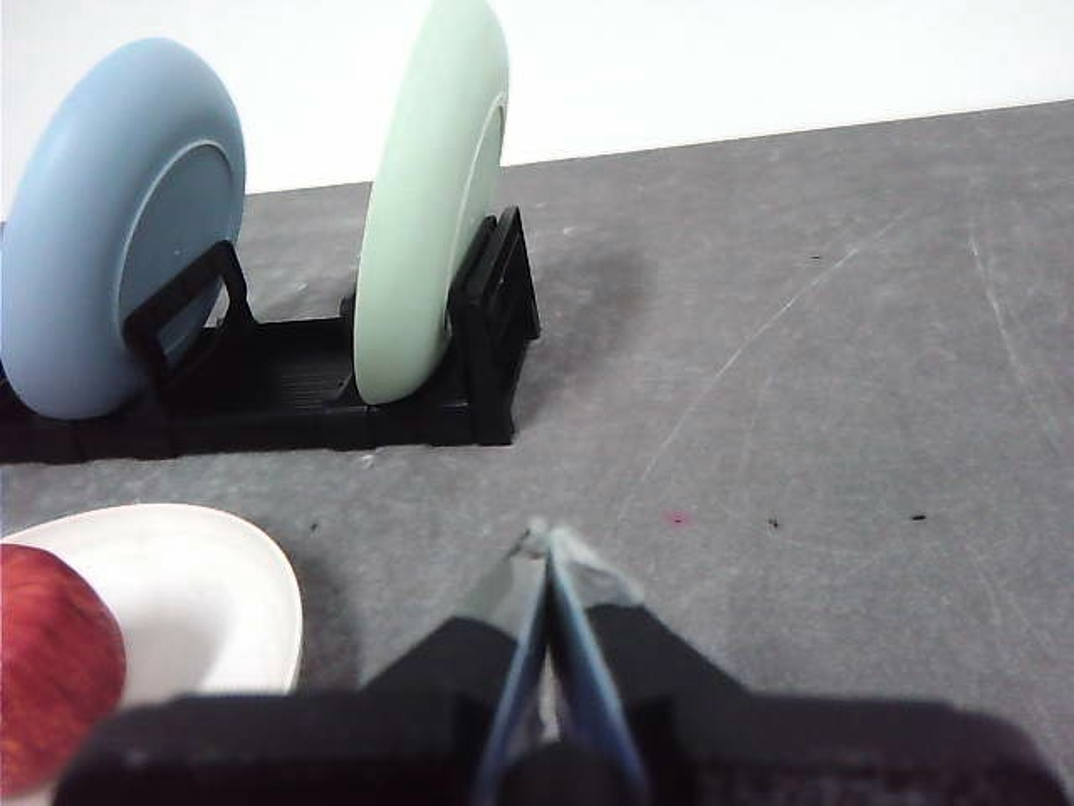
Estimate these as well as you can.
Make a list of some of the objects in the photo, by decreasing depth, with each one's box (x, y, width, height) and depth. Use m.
- blue plate: [0, 39, 245, 379], 0.329 m
- white plate: [3, 504, 299, 203], 0.299 m
- white plate: [354, 0, 154, 403], 0.285 m
- red apple: [0, 544, 126, 252], 0.227 m

